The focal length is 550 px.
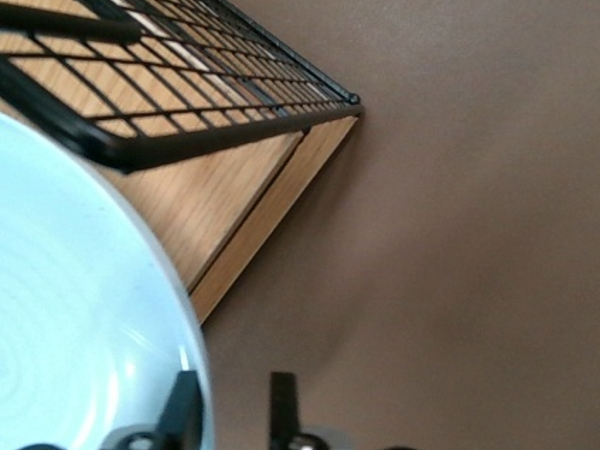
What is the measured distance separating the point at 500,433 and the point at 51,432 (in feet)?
0.82

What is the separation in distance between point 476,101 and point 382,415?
19.2 cm

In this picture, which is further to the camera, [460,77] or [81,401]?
[460,77]

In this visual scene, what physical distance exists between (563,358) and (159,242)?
0.24 metres

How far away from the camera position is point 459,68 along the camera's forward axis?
11.19 inches

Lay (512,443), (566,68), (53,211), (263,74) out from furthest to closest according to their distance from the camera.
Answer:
(512,443)
(566,68)
(263,74)
(53,211)

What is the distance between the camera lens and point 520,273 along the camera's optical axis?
0.30 m

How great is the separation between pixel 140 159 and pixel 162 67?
0.157 ft

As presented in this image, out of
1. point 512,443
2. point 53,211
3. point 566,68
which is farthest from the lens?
point 512,443

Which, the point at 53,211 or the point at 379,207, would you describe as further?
the point at 379,207

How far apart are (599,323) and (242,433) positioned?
22.5 centimetres

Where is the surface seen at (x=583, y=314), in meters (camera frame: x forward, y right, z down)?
(0.298, 0.151, 0.048)

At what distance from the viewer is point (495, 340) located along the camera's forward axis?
0.31 metres

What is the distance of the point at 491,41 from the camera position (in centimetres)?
27.8

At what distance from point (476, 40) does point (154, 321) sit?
0.22 meters

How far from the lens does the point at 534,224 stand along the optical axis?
0.963 feet

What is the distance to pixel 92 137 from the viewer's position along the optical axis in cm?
6.4

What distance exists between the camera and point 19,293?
6.59 inches

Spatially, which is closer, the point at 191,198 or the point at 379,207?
the point at 191,198

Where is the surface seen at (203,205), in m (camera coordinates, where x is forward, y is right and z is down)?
(0.159, -0.028, -0.006)

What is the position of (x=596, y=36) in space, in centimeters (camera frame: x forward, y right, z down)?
(26.7, 14.3, -9.2)

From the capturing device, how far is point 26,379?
17.7 cm

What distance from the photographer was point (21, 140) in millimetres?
146
